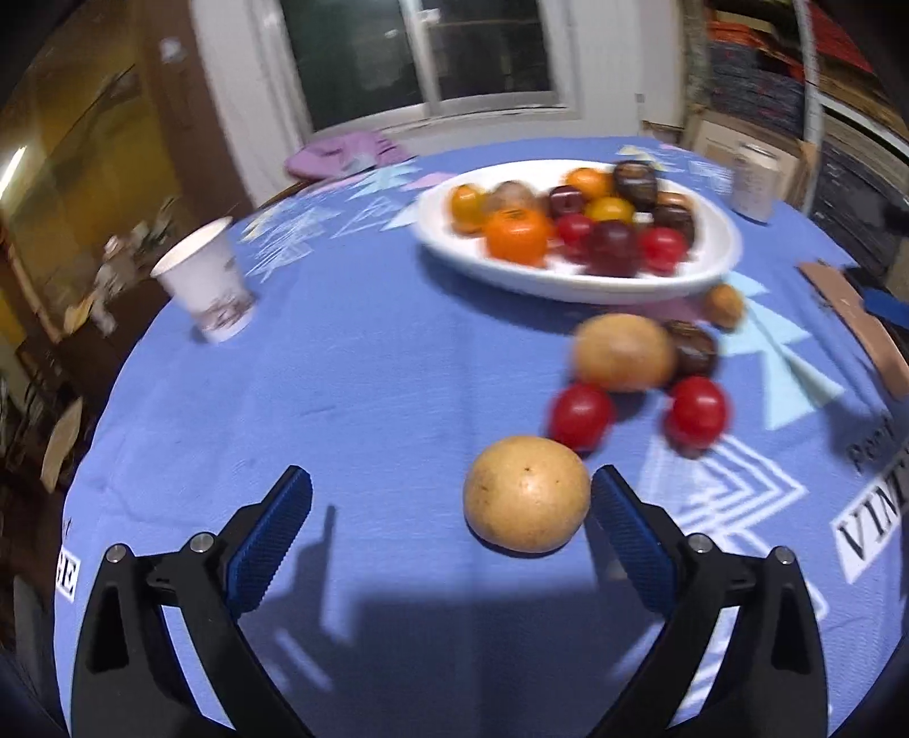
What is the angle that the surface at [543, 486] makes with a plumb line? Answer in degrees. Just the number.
71
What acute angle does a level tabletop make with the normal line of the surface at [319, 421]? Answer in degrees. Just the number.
90
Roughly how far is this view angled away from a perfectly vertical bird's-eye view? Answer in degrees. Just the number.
44
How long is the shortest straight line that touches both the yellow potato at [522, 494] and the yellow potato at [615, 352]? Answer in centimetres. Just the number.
3.3
